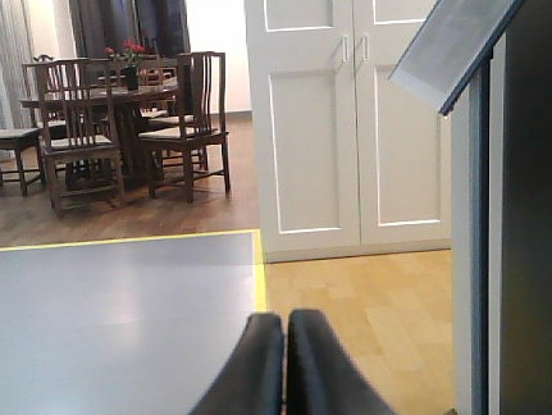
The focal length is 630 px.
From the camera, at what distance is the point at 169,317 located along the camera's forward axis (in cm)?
255.0

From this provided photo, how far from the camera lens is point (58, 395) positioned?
2099 millimetres

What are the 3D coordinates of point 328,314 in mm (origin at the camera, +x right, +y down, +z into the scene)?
(187, 381, 2259)

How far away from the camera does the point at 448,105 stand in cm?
69.4

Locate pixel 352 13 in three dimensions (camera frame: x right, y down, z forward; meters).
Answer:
(0.301, -0.755, 2.486)

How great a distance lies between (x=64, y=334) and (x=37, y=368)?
244mm

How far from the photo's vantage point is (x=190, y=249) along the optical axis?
127.87 inches

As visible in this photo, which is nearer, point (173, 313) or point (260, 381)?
point (260, 381)

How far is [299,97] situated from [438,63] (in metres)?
1.846

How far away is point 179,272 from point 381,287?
976mm

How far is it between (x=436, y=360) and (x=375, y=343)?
0.203 metres

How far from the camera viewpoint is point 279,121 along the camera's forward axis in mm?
2626

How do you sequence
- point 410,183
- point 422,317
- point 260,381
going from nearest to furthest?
point 260,381 < point 422,317 < point 410,183

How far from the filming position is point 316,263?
2727 millimetres

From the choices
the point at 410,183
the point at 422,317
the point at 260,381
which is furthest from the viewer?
the point at 410,183

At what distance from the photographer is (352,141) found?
2.644 metres

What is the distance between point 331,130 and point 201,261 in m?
0.867

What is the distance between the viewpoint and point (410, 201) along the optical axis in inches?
106.38

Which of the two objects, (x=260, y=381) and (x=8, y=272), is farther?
(x=8, y=272)

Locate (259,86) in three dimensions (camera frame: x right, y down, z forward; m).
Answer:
(-0.065, -0.487, 2.575)

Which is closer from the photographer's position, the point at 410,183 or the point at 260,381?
the point at 260,381

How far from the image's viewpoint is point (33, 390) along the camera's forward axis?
2150mm

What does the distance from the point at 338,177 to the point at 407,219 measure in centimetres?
34.7
